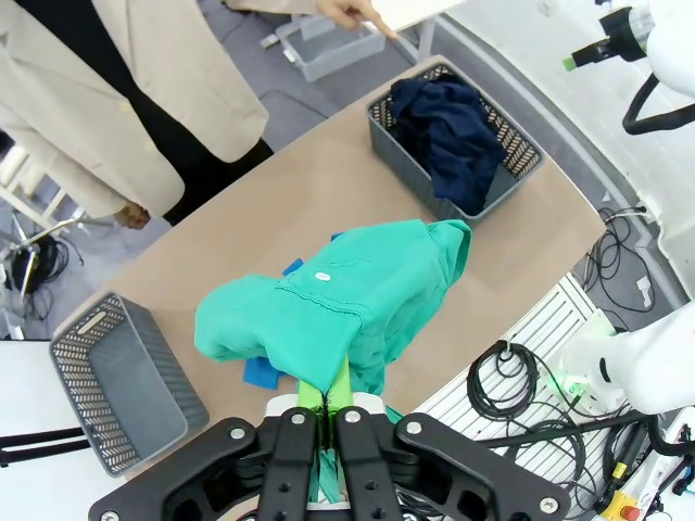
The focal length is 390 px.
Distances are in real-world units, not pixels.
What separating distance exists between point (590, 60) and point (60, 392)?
195.4 centimetres

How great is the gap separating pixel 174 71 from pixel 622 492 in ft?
4.379

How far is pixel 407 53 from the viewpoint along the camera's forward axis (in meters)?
1.982

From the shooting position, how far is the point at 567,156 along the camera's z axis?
69.85 inches

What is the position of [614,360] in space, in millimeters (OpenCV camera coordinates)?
(512, 191, 618)

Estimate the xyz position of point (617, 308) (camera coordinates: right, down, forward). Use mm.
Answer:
(1295, 227, 1570)

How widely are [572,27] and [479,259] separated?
1415mm

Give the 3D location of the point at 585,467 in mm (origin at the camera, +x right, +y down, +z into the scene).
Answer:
(585, 505, 745)

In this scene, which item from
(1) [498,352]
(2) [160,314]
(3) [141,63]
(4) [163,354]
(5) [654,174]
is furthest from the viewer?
(5) [654,174]

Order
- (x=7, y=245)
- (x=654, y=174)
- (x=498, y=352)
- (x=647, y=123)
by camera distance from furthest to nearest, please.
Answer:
(x=7, y=245)
(x=654, y=174)
(x=498, y=352)
(x=647, y=123)

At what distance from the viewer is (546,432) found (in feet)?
2.492

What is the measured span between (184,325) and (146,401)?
7.27 inches

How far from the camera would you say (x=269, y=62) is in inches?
79.39

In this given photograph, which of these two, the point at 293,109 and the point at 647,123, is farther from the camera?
the point at 293,109

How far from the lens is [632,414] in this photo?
0.738 m

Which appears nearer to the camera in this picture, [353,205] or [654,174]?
[353,205]

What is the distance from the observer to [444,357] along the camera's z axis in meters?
0.711

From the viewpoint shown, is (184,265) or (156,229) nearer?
(184,265)

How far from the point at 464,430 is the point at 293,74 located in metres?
1.916

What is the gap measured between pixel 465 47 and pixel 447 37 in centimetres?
12.3

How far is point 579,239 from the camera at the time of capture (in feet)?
2.476

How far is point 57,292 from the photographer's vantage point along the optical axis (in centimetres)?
173.6

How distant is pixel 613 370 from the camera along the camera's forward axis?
62.0 centimetres
